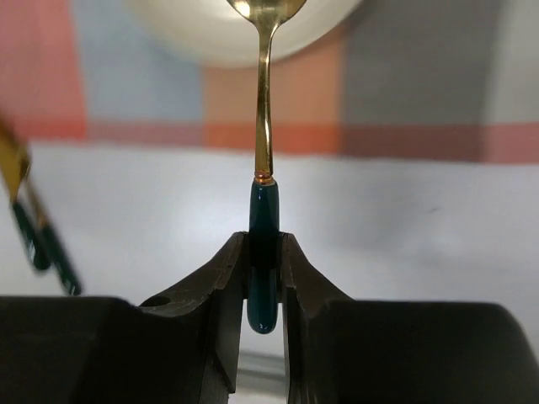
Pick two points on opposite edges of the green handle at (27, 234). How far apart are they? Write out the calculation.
Real size ≈ 7.3 cm
Endpoints: (13, 203), (44, 270)
Size in pixels = √((44 - 13)² + (270 - 203)²) = 74 px
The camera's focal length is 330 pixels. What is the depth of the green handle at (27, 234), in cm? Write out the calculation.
Distance = focal length · real size / size in pixels = 330 · 7.3 / 74 = 32.6 cm
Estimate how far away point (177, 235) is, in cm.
29.8
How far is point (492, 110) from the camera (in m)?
0.223
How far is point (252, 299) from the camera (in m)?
0.100
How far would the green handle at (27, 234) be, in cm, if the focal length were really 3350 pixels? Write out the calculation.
Distance = focal length · real size / size in pixels = 3350 · 7.3 / 74 = 330.5 cm
